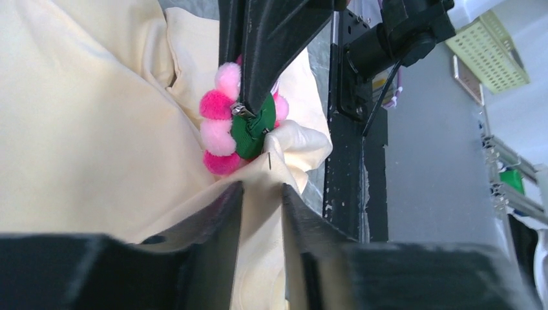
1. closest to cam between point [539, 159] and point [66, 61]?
Point [66, 61].
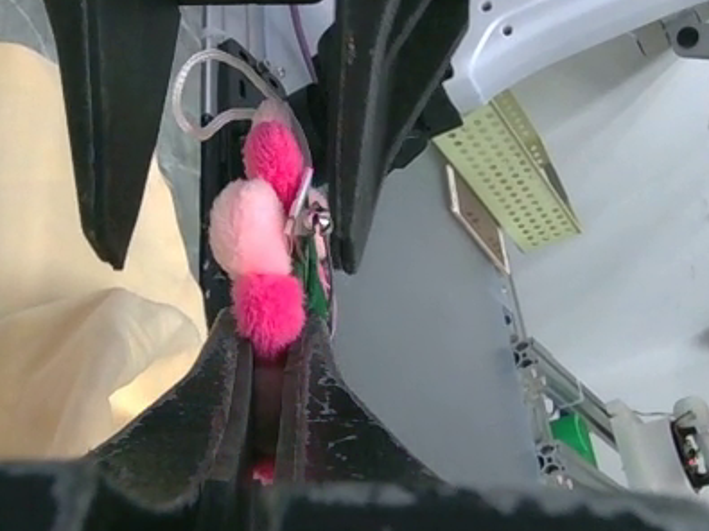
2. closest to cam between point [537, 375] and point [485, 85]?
Point [485, 85].
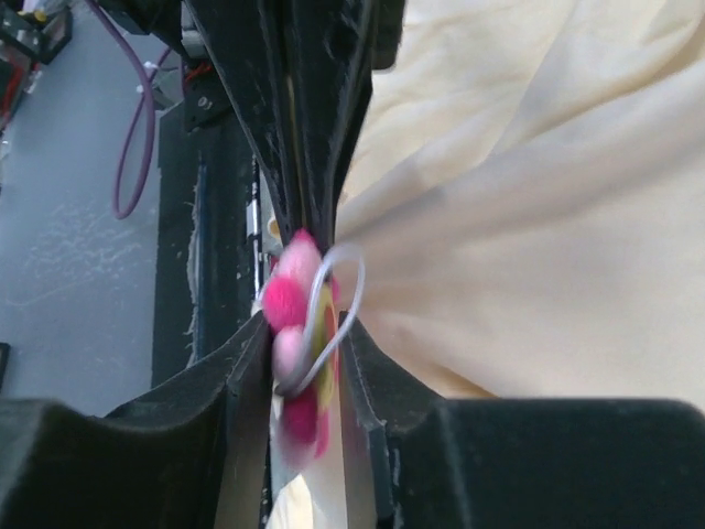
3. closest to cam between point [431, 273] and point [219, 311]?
Point [431, 273].
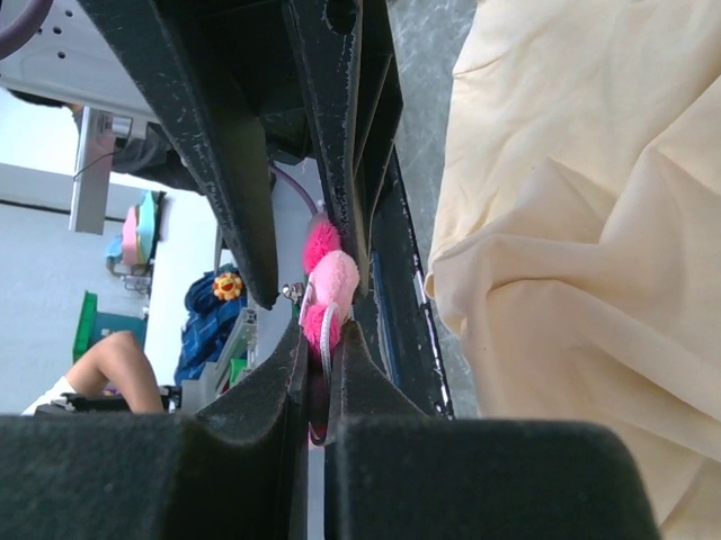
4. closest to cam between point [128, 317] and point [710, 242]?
Point [710, 242].
